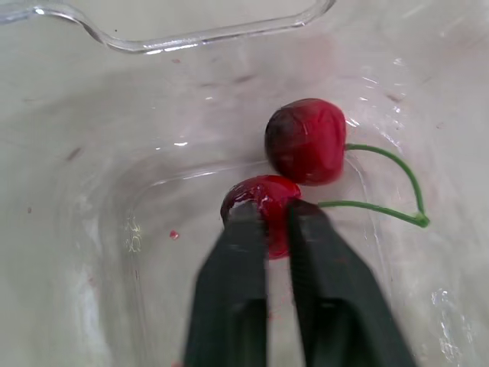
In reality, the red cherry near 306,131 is 1 inch wide.
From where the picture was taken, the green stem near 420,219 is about 5 inches away.
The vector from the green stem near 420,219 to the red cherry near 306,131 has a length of 2 inches.
